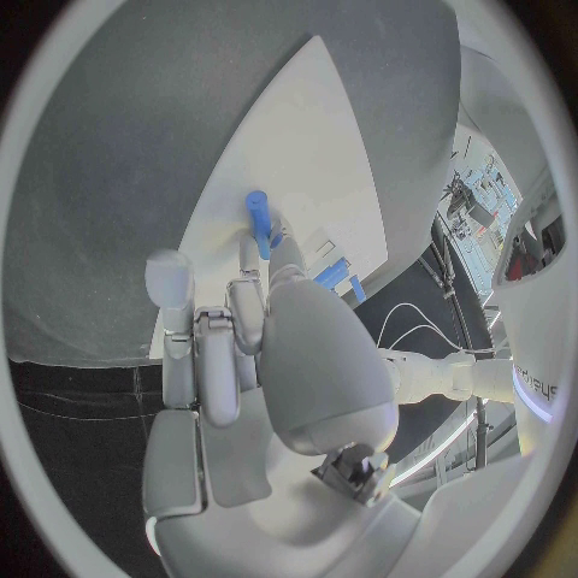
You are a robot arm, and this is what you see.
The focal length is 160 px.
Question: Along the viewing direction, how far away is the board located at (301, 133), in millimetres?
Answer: 81 mm

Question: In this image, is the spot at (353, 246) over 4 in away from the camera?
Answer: yep

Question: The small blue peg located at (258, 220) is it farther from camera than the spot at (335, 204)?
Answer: nope

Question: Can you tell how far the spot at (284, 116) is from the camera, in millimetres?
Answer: 70 mm

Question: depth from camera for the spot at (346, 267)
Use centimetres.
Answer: 19.7 cm

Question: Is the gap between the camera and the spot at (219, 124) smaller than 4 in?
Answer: yep

